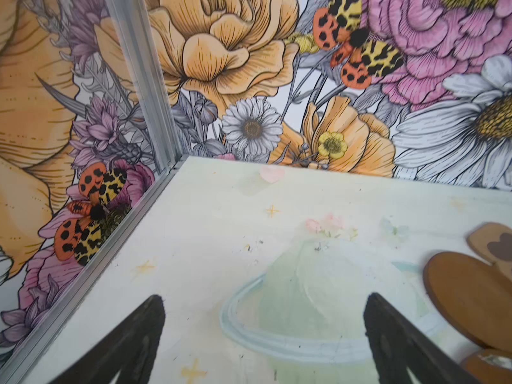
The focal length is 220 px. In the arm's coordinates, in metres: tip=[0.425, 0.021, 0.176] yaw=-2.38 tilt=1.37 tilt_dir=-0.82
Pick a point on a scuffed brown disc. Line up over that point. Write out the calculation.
Scuffed brown disc: pixel (481, 303)
Spot straight below the gripper: below the image
Gap right in the image ≈ 0.253 m
Gap up in the image ≈ 0.071 m
Image right, in the arm's axes = (cos(yaw), sin(yaw)) = (cos(-2.38), sin(-2.38)) = (-0.724, -0.690)
Image up, in the arm's axes = (-sin(yaw), cos(yaw)) = (0.690, -0.724)
Move = gap right * image right + gap up * image up = 0.253 * (-0.724, -0.690) + 0.071 * (0.690, -0.724) = (-0.134, -0.226) m
New position = tip + move = (0.425, 0.021) + (-0.134, -0.226) = (0.291, -0.205) m
Distance to move = sqrt((-0.134)^2 + (-0.226)^2) = 0.263 m
Lined up before moving (within 0.02 m)? 0.263 >= 0.02, so no
